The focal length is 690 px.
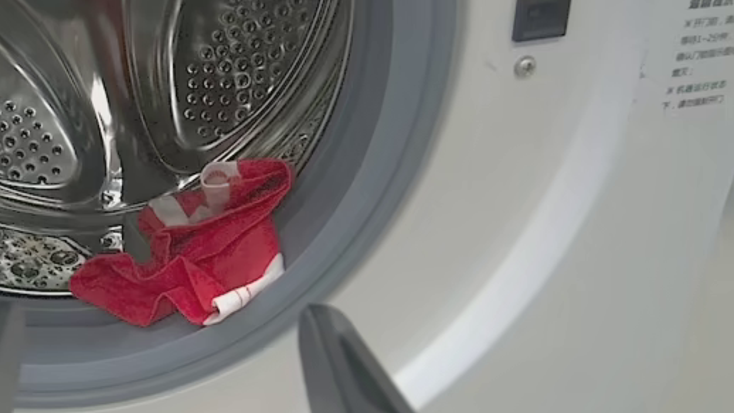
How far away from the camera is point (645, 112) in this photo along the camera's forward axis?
0.30m

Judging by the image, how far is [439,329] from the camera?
338 mm

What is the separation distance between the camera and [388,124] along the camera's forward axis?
283 mm

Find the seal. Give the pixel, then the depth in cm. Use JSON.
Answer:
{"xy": [405, 138], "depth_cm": 28.9}

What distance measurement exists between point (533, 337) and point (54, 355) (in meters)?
0.23

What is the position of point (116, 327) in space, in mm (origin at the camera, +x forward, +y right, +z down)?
(308, -115, 57)

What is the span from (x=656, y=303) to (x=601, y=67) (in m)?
0.13

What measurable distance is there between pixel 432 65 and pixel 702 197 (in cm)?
13.6

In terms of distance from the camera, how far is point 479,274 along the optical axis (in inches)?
12.82

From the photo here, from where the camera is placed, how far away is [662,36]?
11.23 inches

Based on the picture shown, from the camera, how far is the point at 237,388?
329 millimetres

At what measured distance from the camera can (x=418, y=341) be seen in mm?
338

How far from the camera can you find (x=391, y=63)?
0.891 feet

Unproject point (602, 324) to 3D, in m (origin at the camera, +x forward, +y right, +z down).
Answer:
(0.362, 0.107, 0.056)

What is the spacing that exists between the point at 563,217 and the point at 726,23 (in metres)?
0.09
